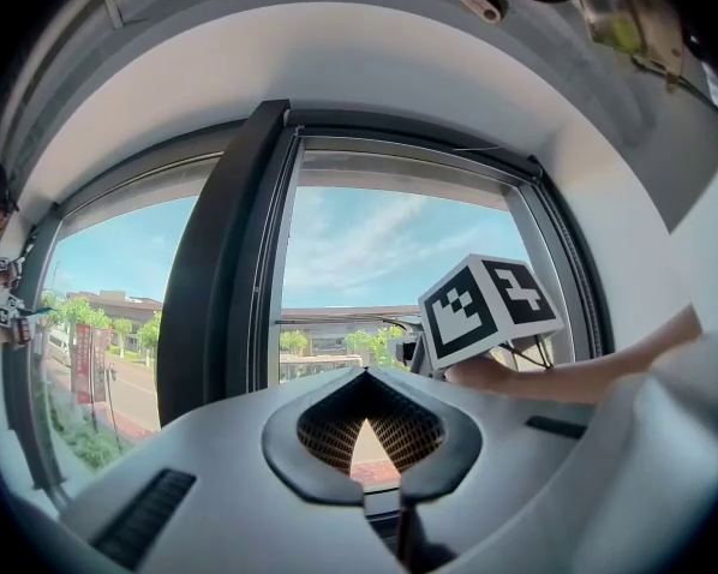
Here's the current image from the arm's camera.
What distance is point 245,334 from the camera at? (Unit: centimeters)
Its depth is about 20.3 centimeters.
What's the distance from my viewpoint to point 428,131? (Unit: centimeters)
Around 35.9 centimeters.
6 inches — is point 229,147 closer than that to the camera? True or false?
False
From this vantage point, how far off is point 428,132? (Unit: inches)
It's roughly 14.1 inches from the lens.
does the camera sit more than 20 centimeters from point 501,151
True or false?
True
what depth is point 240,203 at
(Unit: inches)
Estimated at 9.0 inches.
